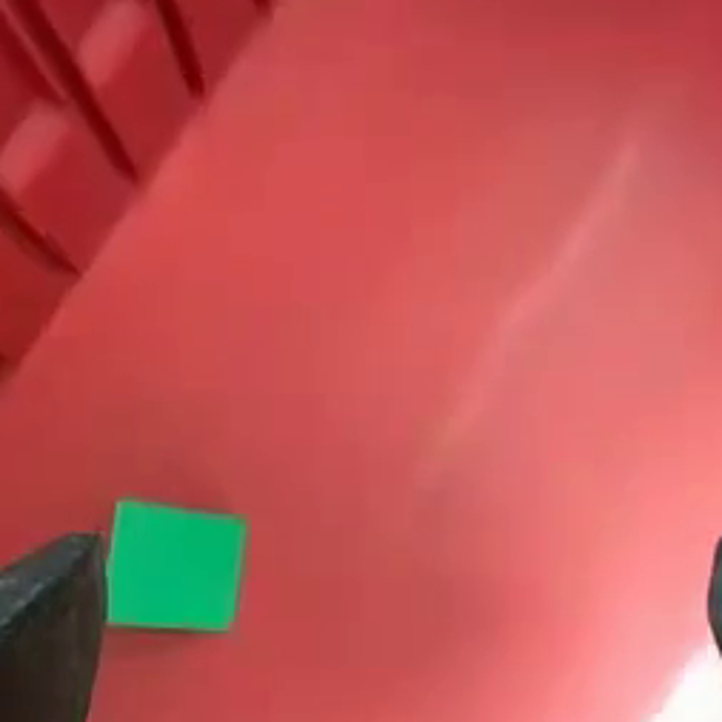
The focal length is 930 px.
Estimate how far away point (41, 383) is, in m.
0.267
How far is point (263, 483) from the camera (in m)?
0.261
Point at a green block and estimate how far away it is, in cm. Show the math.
Position in the image: (178, 546)
Edges: (165, 626), (182, 510)
Span in pixels = √((182 − 165)² + (626 − 510)²) = 117 px
True span ≈ 3.0 cm
Distance from the camera = focal length × true span / span in pixels = 930 × 3.0 / 117 = 23.8 cm
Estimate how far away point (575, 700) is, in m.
0.250
